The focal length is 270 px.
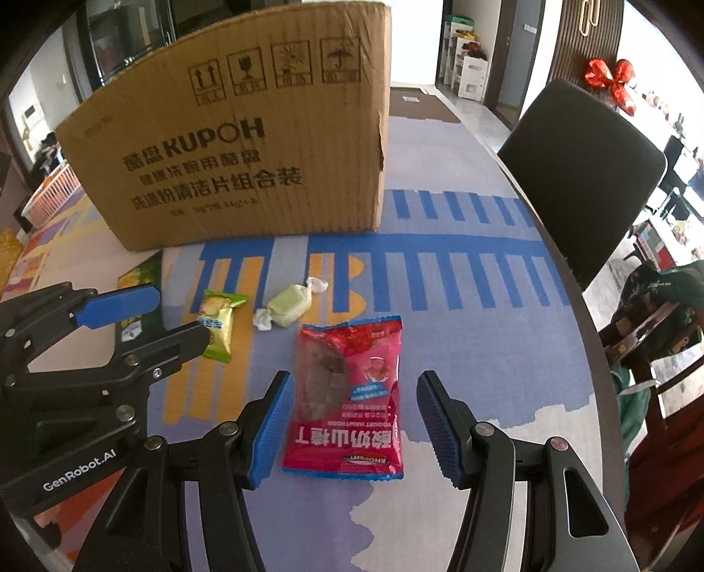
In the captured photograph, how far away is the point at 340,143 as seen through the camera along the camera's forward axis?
121 mm

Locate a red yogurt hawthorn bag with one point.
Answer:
[349,396]

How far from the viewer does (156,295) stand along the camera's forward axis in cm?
13.3

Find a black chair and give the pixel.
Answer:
[585, 175]

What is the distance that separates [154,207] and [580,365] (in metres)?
0.316

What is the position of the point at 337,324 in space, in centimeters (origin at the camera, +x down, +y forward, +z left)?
(1.2, 14.6, 1.0)

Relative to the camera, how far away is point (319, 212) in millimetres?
165

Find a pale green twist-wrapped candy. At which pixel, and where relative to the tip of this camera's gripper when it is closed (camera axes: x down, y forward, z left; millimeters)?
[290, 304], offset (-36, 19, 38)

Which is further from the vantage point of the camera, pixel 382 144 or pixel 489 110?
pixel 489 110

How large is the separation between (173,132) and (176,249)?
112 mm

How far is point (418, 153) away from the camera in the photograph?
24.9cm

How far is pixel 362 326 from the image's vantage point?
0.140 meters

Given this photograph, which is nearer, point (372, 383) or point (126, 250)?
point (372, 383)

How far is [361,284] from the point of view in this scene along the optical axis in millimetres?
167

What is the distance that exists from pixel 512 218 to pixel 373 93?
0.543 ft

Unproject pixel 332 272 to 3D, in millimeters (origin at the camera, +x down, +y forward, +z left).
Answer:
(-20, 172, 15)

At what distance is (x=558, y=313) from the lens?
15.3 cm

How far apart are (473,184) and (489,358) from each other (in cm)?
17.0

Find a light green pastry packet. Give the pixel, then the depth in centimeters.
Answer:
(218, 323), 14.0 centimeters

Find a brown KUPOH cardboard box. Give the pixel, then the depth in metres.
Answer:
(247, 149), 0.119 metres

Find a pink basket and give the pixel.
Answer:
[53, 188]

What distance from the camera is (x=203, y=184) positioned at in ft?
0.446

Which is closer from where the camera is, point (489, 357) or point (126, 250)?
point (489, 357)
